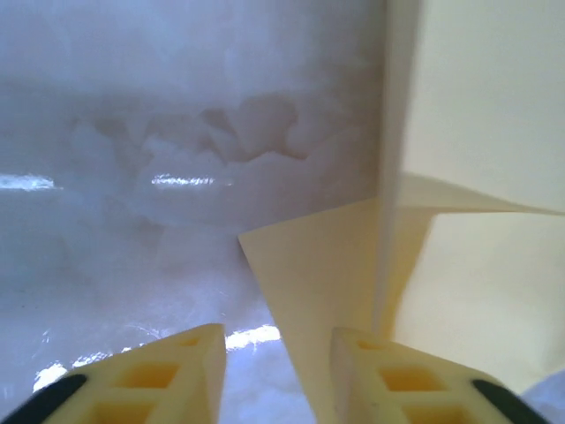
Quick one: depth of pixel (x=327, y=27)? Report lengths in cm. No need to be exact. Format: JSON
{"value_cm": 14}
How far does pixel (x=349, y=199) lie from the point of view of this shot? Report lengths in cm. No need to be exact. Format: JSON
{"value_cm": 16}
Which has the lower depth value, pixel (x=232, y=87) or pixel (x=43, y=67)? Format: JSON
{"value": "pixel (x=43, y=67)"}
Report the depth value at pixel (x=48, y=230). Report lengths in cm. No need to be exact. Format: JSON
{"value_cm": 11}
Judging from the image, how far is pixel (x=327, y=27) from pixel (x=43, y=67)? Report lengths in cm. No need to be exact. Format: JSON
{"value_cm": 11}
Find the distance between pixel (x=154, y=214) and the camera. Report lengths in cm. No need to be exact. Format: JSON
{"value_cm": 12}
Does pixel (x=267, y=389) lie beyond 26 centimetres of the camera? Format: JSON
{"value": false}
